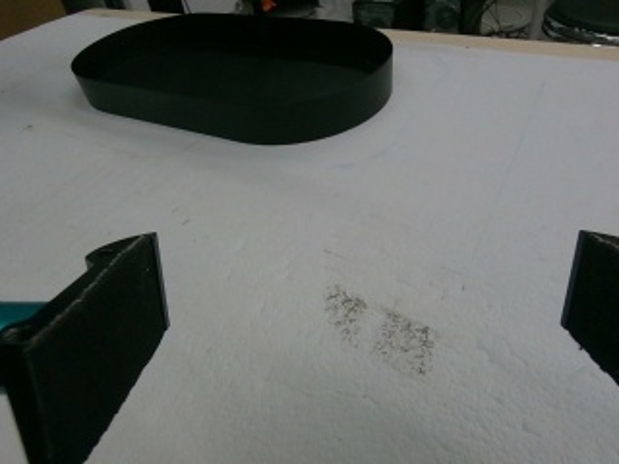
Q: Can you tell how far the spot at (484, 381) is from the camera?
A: 14.8 cm
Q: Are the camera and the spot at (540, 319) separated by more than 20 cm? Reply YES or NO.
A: NO
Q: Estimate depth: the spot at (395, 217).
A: 21.6 cm
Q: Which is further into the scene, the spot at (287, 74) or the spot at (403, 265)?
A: the spot at (287, 74)
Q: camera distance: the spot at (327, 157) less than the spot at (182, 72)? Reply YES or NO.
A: YES
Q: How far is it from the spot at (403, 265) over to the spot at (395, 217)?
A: 3.4 cm
